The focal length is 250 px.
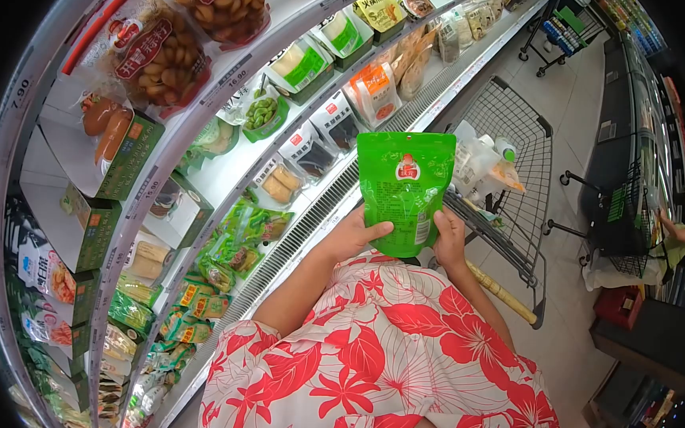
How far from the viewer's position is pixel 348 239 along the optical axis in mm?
380

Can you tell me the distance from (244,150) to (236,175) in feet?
0.231

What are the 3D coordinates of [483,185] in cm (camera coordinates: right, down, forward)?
(55.0, -12.3, 83.9)

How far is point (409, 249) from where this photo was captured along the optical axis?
1.316ft

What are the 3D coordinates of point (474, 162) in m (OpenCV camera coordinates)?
(0.498, -0.204, 0.819)

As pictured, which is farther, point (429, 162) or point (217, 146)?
point (217, 146)

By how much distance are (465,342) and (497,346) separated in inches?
2.32

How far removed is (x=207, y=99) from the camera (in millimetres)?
282

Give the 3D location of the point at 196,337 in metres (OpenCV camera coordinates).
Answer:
(-0.672, 0.545, 0.862)

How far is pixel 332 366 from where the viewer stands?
7.71 inches

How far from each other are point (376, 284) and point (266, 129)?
1.456 ft

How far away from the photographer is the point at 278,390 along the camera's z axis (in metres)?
0.173

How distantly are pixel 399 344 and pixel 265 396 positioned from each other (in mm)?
145

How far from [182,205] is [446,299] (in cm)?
67.1

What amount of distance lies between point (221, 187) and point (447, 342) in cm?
60.0

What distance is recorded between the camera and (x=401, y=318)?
28.0 centimetres

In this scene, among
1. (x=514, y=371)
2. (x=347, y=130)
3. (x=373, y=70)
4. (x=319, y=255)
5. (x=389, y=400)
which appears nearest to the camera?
(x=389, y=400)

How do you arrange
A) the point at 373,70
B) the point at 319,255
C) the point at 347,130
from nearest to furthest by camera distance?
the point at 319,255 < the point at 373,70 < the point at 347,130

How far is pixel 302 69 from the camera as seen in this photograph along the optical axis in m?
0.508

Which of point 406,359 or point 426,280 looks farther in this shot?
point 426,280

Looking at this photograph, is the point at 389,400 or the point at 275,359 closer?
the point at 389,400

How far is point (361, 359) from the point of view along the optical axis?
20.1 cm

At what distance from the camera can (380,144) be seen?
0.338 meters
